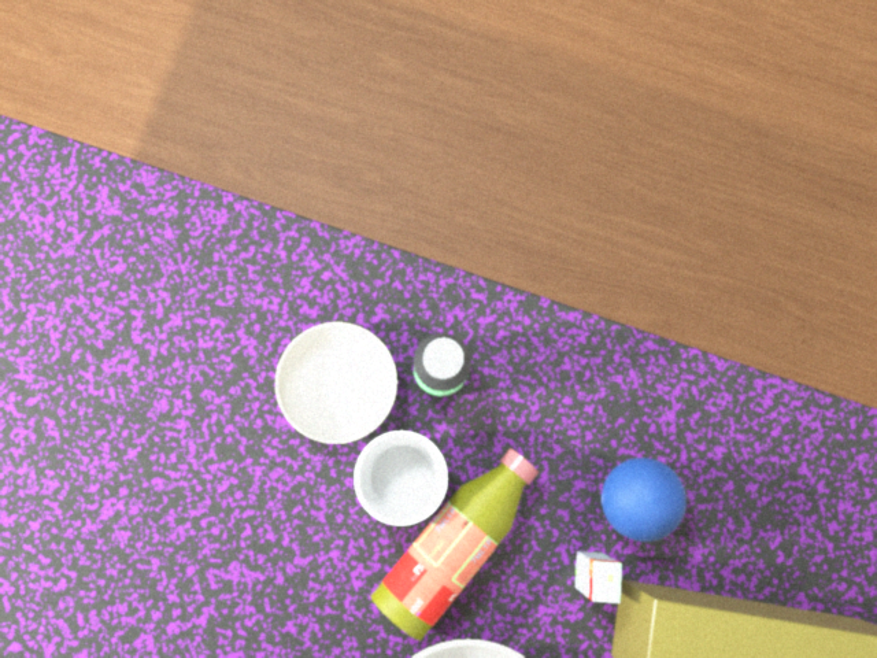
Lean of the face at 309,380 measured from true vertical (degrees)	89
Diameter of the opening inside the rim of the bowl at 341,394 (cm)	9.6
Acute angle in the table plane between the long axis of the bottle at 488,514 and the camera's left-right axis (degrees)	50
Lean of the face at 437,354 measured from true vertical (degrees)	90
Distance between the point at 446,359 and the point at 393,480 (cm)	13.2
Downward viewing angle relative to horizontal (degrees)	82
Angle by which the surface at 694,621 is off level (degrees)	0
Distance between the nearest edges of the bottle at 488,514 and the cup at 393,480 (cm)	0.9
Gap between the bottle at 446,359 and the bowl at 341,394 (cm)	1.5
